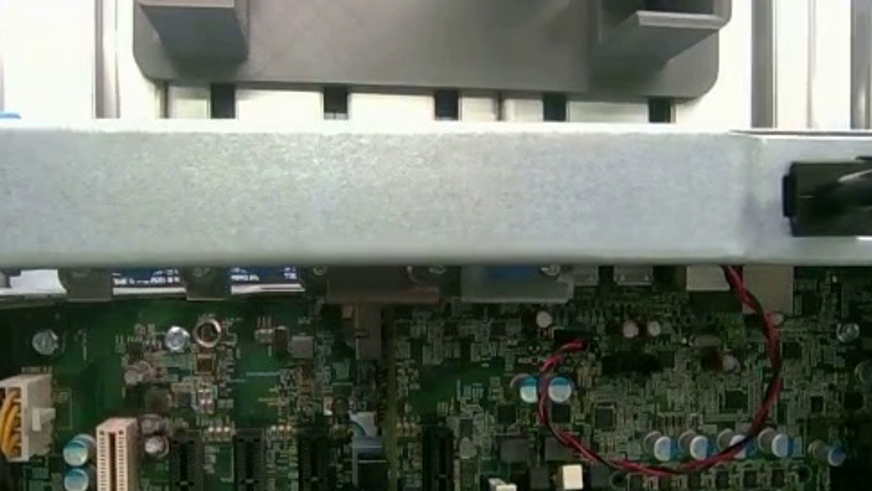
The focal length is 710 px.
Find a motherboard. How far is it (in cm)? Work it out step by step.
Position in the image: (232, 434)
Opposite edges: (21, 463), (835, 470)
Size in pixels = sqrt((835 - 21)^2 + (470 - 463)^2) = 814 px
Real size: about 27.5 cm
Distance from the camera = focal length * real size / size in pixels = 710 * 27.5 / 814 = 24.0 cm
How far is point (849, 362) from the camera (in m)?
0.24
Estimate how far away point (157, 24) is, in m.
0.22
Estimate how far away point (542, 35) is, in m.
0.25
